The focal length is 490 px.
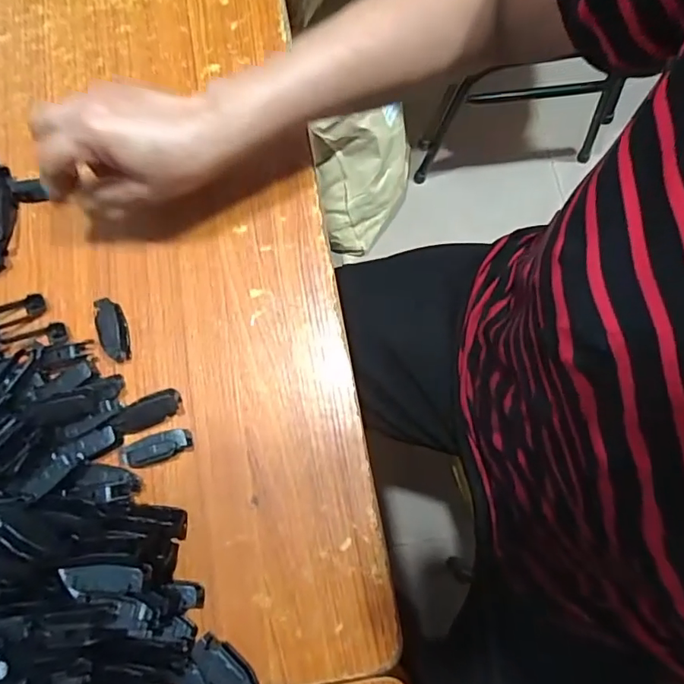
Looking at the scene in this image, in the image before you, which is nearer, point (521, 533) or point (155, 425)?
point (155, 425)

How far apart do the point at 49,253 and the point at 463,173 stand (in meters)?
0.839

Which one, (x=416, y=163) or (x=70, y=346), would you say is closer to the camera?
(x=70, y=346)

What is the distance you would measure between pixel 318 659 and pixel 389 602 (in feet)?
0.195

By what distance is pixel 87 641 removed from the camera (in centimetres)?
28.5

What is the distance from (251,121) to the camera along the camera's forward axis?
1.090ft

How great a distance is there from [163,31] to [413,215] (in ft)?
2.236

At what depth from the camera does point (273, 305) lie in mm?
388

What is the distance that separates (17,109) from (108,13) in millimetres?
123

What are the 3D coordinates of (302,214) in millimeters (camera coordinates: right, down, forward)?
(-32, -104, 403)

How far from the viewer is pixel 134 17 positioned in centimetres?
45.3

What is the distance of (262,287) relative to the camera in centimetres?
39.1

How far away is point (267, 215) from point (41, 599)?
0.305m

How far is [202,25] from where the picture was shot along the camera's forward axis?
449 mm

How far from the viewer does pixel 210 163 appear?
1.095 feet

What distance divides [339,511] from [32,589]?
0.196 meters

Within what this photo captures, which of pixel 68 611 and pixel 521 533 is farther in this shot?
pixel 521 533

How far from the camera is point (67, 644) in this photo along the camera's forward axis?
0.929 ft

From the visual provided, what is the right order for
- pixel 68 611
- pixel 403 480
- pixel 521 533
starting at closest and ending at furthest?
pixel 68 611
pixel 521 533
pixel 403 480

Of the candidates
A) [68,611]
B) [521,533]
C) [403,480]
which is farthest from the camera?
[403,480]

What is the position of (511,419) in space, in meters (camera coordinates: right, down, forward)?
(0.127, 0.058, 0.371)

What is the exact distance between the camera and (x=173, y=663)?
1.034 ft

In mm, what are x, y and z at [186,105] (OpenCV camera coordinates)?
(-103, -157, 327)
